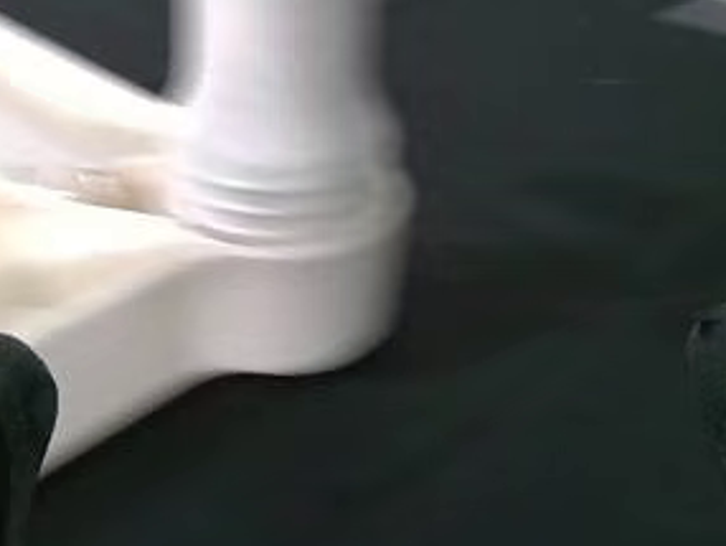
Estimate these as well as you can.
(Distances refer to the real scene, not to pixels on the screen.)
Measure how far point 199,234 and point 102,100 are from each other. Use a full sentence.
From point 199,234 to point 102,100 it is 2.6 inches.
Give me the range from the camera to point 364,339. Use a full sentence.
Seen from the camera, point 364,339 lies at a depth of 9.2 inches.
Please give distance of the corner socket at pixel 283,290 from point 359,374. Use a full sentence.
distance from the corner socket at pixel 283,290 to point 359,374 is roughly 1.1 inches
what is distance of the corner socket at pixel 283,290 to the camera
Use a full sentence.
The camera's distance to the corner socket at pixel 283,290 comes out to 8.6 inches.
